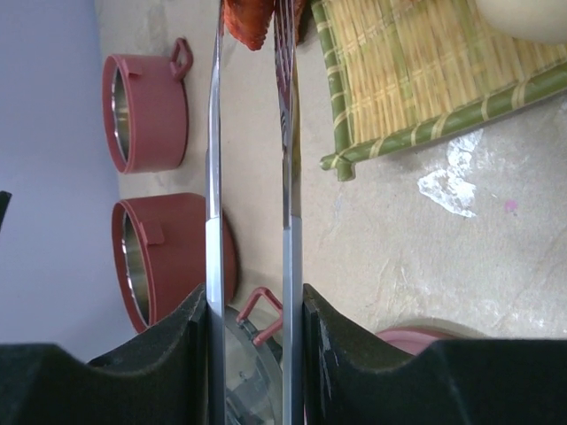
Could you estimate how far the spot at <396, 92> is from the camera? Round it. Looks like 8 inches.
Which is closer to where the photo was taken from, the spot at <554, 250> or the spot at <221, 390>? The spot at <221, 390> is nearer.
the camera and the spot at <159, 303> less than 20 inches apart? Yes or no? Yes.
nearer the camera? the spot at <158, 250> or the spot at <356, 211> The spot at <356, 211> is nearer the lens.
